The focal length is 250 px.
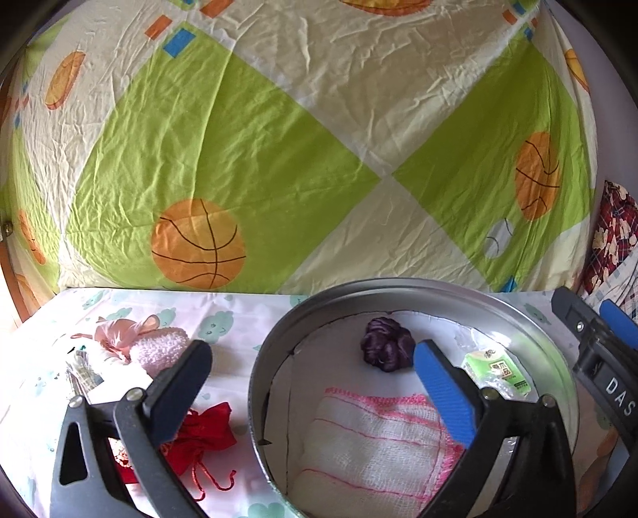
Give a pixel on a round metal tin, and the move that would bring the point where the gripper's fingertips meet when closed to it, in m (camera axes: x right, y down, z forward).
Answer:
[275,351], offset (-0.030, 0.031, 0.065)

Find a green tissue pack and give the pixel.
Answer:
(498,372)

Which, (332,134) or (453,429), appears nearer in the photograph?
(453,429)

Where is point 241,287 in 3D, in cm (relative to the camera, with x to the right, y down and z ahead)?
(-10.8, 2.3, 36.1)

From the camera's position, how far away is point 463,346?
9.27 inches

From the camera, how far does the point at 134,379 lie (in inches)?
5.39

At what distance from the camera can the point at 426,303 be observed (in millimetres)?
273

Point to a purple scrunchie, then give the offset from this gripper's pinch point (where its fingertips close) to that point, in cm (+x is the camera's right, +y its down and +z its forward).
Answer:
(385, 344), offset (6.9, 3.3, 8.3)

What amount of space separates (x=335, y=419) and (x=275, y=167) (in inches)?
10.01

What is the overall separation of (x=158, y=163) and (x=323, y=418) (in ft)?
1.082

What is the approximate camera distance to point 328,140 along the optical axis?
24.6 centimetres

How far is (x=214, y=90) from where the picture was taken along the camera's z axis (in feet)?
0.682

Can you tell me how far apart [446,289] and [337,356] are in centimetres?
14.9

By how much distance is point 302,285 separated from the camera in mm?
363

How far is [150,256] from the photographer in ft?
1.011

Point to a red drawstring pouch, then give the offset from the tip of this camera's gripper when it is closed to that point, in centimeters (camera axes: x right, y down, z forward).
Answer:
(203,434), offset (-7.7, 8.1, 0.2)

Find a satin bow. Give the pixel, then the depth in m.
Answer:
[117,335], 0.197 m

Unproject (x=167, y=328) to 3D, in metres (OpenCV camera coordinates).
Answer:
(-0.164, 0.064, 0.237)

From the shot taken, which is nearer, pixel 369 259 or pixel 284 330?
pixel 284 330

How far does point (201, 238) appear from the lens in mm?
298

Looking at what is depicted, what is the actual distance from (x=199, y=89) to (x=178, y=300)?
1.007 ft

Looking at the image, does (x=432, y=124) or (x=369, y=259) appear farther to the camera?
(x=369, y=259)
